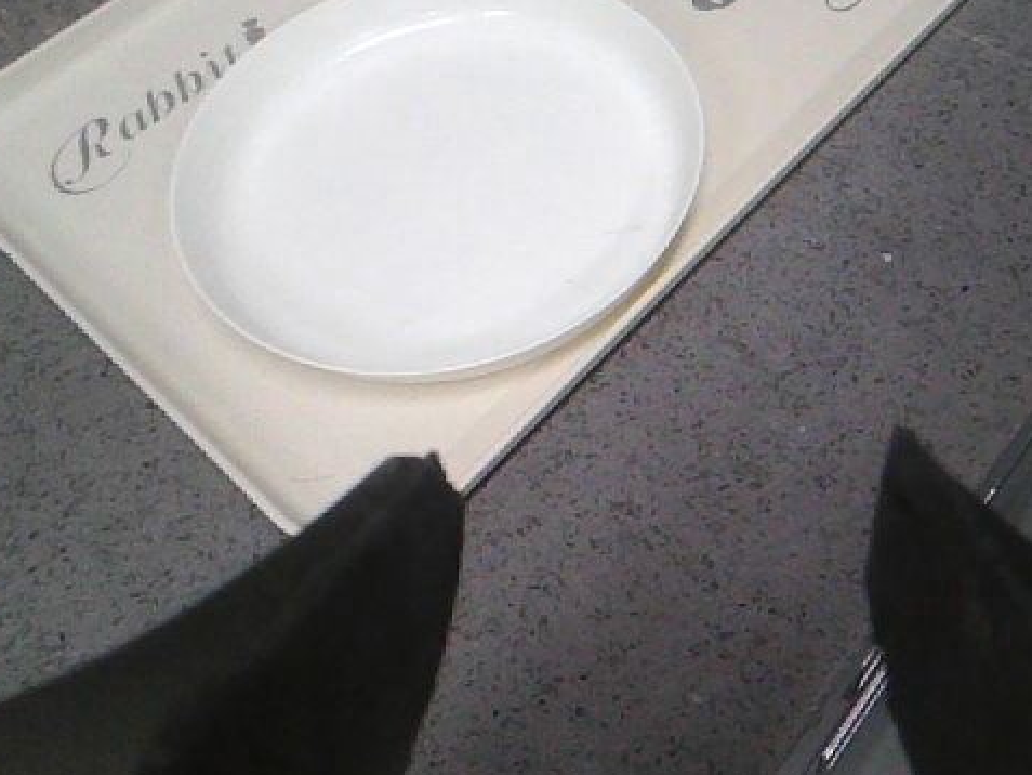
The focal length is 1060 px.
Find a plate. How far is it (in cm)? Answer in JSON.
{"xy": [431, 180], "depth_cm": 38.3}
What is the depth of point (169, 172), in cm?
39.6
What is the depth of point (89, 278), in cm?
37.0
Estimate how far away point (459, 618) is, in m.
0.299
